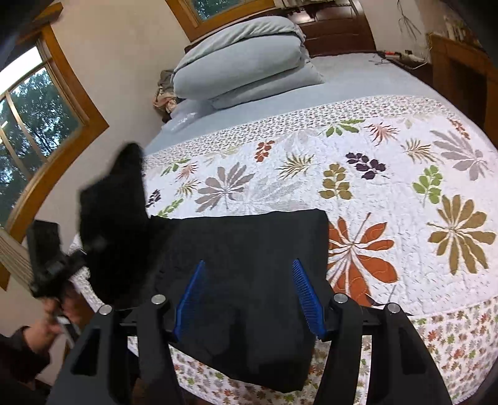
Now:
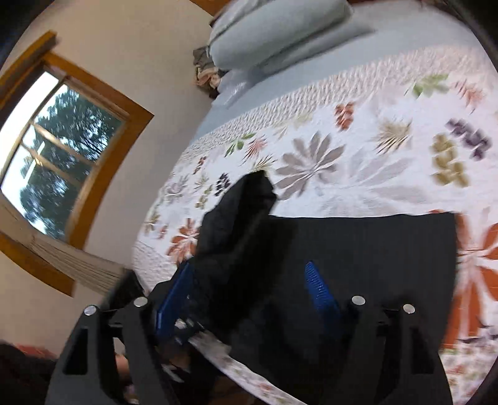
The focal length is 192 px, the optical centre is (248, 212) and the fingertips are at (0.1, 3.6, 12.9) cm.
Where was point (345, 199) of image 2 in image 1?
[244, 211]
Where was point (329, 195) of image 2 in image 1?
[233, 208]
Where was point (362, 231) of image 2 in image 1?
[242, 226]
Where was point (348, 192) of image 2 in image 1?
[248, 206]
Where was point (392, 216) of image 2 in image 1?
[268, 213]
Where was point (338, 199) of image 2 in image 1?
[238, 211]
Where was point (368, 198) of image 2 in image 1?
[262, 210]
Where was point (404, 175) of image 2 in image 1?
[295, 193]
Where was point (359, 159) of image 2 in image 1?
[264, 183]
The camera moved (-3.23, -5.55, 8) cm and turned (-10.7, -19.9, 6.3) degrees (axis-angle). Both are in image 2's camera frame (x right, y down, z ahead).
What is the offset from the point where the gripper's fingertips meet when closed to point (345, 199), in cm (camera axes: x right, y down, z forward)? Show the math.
Match in image 1: (244, 211)
Lens distortion: too large to triangulate
Depth by eye ≈ 26.5 cm
Right of the camera ≈ 14.6 cm
Down from the camera ≈ -2.0 cm
From the fingertips = (right, down, depth) - fingertips = (14.6, -2.0, 26.5) - (0.1, 3.6, 12.9) = (14.5, -5.6, 13.6) cm
Would the fingertips close on that exact spot? no
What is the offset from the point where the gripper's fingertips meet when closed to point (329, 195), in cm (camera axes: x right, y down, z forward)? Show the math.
Match in image 1: (233, 208)
Lens distortion: too large to triangulate
Depth by eye ≈ 29.1 cm
Right of the camera ≈ 13.1 cm
Down from the camera ≈ -2.8 cm
From the fingertips = (right, down, depth) - fingertips = (13.1, -2.8, 29.1) - (0.1, 3.6, 12.9) = (13.0, -6.4, 16.2) cm
Would the fingertips close on that exact spot? no
